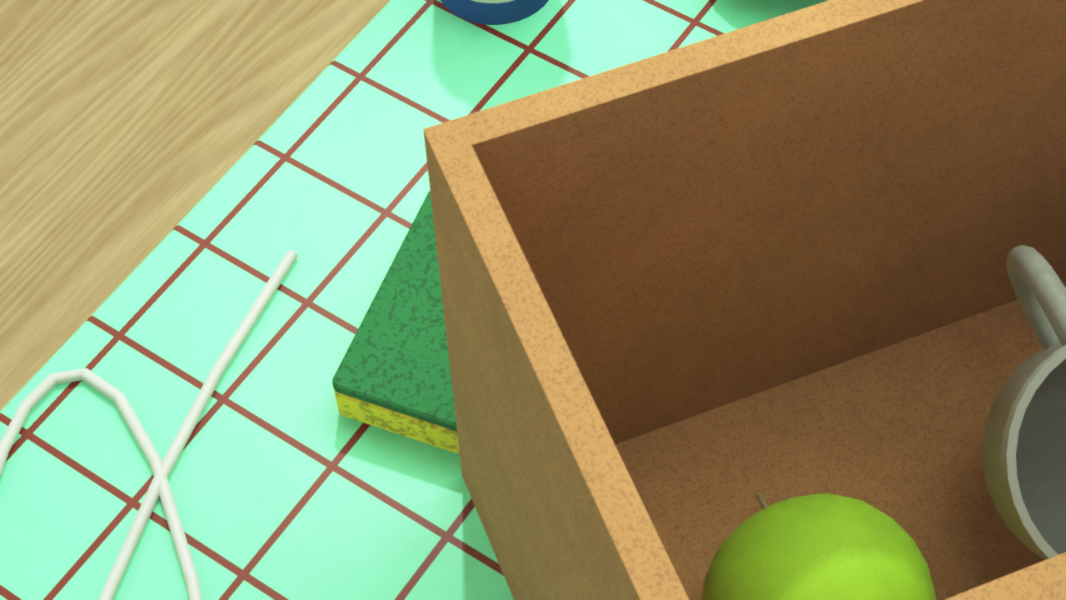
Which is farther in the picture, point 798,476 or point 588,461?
point 798,476

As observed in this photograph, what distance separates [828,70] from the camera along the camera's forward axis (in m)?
0.552

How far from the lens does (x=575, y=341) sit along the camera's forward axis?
0.627m

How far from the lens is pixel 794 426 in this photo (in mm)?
707

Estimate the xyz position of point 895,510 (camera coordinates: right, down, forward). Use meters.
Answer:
(0.142, 0.082, 0.686)

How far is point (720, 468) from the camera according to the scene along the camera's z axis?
2.288ft

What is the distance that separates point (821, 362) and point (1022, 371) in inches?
4.23

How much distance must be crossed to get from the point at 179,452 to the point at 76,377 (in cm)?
5.8

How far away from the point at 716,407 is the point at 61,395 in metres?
0.270

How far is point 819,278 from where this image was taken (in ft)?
2.160

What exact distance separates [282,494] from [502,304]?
244 millimetres

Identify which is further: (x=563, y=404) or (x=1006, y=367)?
(x=1006, y=367)

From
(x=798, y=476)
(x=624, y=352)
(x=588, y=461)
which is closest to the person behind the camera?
(x=588, y=461)

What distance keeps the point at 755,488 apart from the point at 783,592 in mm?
109

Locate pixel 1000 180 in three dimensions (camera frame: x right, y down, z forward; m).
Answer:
(0.173, -0.044, 0.651)

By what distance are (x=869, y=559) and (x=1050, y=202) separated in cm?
17.8

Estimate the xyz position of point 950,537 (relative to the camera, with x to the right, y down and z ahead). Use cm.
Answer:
(16.2, 9.2, 67.9)

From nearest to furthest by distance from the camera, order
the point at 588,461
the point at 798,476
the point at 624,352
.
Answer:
the point at 588,461 → the point at 624,352 → the point at 798,476

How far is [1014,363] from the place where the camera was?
721 mm

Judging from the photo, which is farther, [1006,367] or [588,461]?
[1006,367]

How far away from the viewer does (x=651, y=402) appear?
68.7cm

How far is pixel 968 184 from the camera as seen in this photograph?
0.644m

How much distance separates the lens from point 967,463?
27.42 inches
